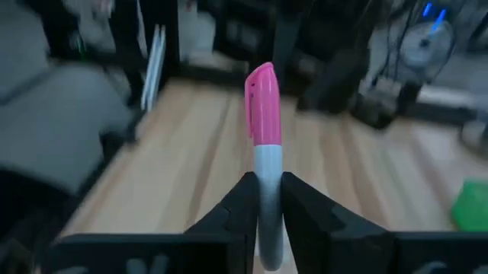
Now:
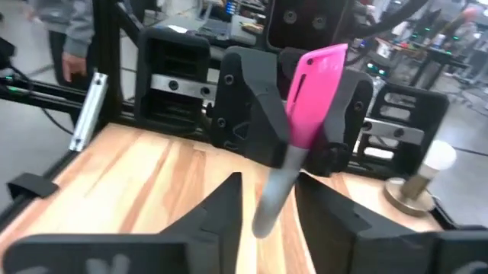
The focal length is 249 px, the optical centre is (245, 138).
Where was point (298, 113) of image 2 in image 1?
moved
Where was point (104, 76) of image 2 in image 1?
[163, 31]
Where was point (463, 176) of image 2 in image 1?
out of view
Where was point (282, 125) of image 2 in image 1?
moved
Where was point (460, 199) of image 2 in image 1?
out of view
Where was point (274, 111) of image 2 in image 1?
moved
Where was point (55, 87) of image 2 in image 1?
[116, 50]
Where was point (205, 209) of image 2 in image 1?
on the gripper
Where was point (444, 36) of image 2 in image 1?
out of view
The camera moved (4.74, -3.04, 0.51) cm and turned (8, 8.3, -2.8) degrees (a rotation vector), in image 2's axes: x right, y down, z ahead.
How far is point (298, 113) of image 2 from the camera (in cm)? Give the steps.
In image 1: it moved, so can't triangulate
Estimated depth ≈ 9.2 cm
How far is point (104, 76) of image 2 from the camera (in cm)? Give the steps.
In image 1: (163, 31)
Lens distortion: small
Corrected for the turn = (163, 31) rotated by (-8, -8.3, 2.8) degrees = (131, 61)
Parallax in x = 131 − 104 = 27 px
Pixels from centre = 131 − 245 = -114 px
Depth = (focal length × move right − pixels from centre × move ahead) ÷ parallax = (249 × 4.74 − (-114) × 0.51) ÷ 27 = (1180.26 − (-58.14)) ÷ 27 = 1238.4 ÷ 27 = 45.9 cm
